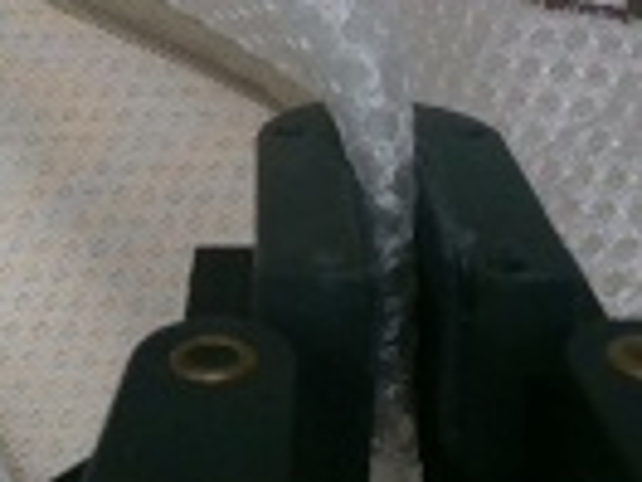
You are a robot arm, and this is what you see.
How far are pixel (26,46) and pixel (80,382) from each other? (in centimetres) 5.3 cm.
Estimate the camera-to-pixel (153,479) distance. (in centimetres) 6.3 cm.
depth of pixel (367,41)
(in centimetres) 10.6 cm.
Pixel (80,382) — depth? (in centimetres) 13.5 cm.
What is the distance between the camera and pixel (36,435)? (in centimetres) 13.2 cm.
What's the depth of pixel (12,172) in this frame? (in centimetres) 14.7 cm.
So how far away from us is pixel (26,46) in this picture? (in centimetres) 15.5 cm.
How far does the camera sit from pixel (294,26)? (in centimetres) 11.1 cm.
